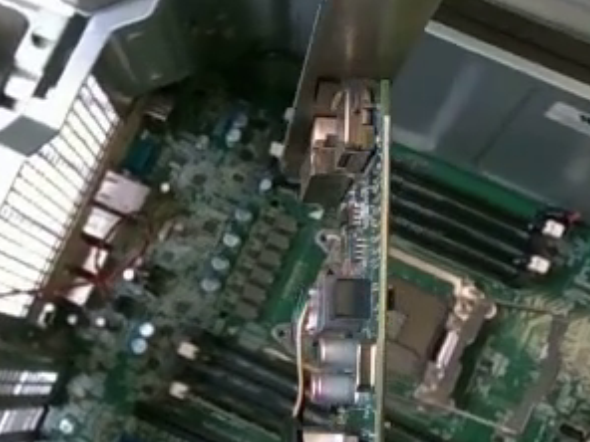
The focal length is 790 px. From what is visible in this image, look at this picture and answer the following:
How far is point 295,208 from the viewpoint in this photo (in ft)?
1.400

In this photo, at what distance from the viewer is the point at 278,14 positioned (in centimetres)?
35.2

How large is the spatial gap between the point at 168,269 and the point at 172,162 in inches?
2.34

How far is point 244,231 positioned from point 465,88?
0.145m

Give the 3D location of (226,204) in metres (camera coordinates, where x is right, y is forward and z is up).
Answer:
(-0.038, 0.428, 0.008)

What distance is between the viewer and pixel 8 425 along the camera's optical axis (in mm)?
356

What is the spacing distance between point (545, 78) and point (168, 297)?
0.733ft

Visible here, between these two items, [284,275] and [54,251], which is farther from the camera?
[284,275]

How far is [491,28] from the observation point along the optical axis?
28.6 cm

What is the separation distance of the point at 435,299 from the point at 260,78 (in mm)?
150

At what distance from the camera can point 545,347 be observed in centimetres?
41.0

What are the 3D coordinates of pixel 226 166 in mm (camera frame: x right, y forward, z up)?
(-38, 433, 29)

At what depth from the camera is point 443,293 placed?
0.416m

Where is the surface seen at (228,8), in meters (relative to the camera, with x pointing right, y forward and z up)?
(-0.030, 0.362, 0.094)

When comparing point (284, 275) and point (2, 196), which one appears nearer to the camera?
point (2, 196)

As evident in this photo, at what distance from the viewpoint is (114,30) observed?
1.004ft

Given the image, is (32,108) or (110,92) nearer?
(32,108)

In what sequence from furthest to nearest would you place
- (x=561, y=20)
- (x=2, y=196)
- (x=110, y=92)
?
(x=561, y=20), (x=110, y=92), (x=2, y=196)

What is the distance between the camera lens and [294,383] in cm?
40.5

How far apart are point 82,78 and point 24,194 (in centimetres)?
5.9

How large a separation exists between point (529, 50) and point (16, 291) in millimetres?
238

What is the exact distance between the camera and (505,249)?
420mm

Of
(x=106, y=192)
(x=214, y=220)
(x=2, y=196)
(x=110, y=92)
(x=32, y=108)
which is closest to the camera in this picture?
(x=2, y=196)
